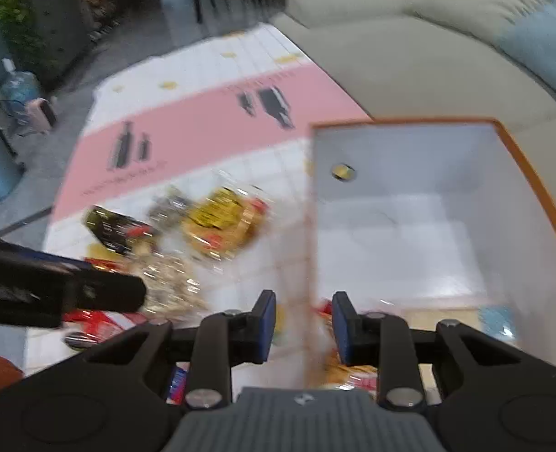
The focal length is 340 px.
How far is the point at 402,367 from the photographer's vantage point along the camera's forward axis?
2.61 inches

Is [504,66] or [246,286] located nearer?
[246,286]

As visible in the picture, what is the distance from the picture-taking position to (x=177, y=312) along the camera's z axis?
1.065 feet

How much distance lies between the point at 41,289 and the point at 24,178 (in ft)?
6.297

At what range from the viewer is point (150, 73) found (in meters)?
0.874

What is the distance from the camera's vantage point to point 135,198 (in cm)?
49.1

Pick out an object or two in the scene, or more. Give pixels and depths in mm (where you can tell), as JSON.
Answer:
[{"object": "red snack bag", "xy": [347, 371]}, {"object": "blue label", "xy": [495, 319], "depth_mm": 252}]

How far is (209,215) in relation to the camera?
1.298ft

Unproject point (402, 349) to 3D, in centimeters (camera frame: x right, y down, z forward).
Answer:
(2.9, 3.0, 7.3)

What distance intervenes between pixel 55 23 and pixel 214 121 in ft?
10.105

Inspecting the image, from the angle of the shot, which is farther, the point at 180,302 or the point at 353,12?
the point at 353,12

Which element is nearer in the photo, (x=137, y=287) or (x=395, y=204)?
(x=137, y=287)

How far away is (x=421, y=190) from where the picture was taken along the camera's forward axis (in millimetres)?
389

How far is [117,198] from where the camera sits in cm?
50.2

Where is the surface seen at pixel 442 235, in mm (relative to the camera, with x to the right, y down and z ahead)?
(184, 11, 353)

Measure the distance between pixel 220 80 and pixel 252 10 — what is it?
2.766 m

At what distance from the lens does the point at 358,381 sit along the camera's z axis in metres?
0.224

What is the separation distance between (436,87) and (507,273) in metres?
0.413
